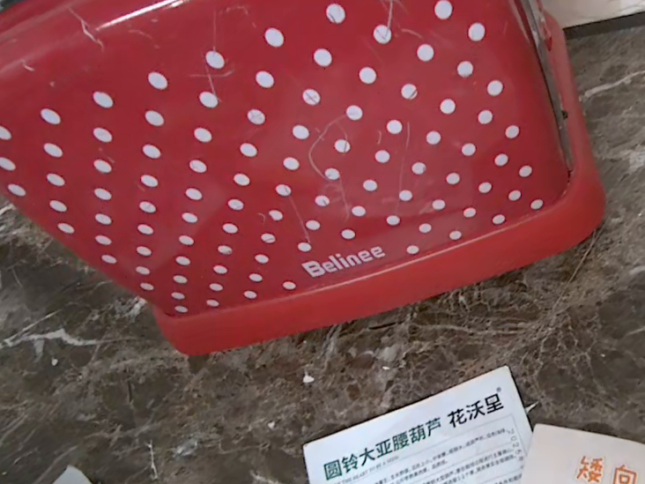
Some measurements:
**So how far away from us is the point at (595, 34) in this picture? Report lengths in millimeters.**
399 millimeters

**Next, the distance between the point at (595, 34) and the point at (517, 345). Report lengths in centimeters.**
22.7 centimeters

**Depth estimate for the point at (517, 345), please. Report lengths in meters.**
0.304 meters

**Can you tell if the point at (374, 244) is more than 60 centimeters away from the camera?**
no

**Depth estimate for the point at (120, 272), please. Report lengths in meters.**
0.355 meters

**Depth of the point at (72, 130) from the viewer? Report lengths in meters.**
0.283 meters

